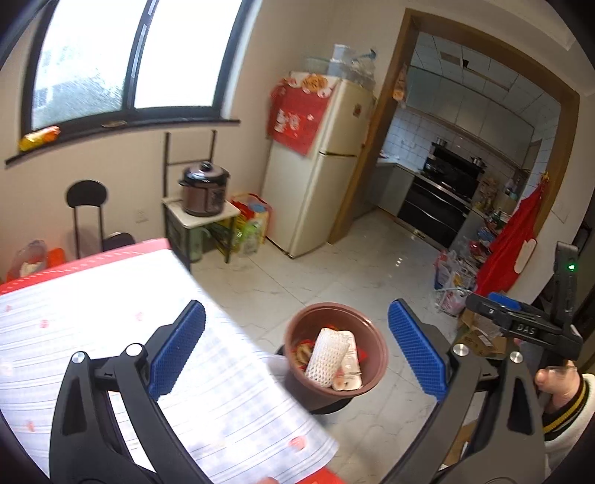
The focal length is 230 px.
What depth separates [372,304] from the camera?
64.09 inches

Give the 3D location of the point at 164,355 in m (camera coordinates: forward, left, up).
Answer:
(0.068, 0.051, -0.044)

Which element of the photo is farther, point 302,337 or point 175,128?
point 175,128

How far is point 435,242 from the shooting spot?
2.815 m

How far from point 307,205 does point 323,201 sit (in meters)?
0.174

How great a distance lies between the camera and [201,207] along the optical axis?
46.36 inches

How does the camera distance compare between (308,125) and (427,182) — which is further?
(427,182)

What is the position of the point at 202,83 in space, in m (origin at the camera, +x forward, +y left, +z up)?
(1.200, 0.651, 1.054)

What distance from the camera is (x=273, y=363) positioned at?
14.49 inches

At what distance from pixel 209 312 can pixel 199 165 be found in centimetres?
102.6

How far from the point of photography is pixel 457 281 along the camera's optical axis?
1745mm

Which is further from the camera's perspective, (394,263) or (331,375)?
(394,263)

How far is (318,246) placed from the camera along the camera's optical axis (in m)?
2.043

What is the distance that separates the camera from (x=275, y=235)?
1.870 meters

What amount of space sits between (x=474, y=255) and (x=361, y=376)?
2380 mm

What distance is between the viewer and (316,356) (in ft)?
1.419

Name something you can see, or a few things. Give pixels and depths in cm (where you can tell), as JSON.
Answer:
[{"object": "flat printed food packet", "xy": [350, 363], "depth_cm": 49.9}, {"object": "bench", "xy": [93, 298]}, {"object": "brown trash bin", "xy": [366, 387], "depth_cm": 39.8}]

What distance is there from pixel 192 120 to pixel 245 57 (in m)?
0.564
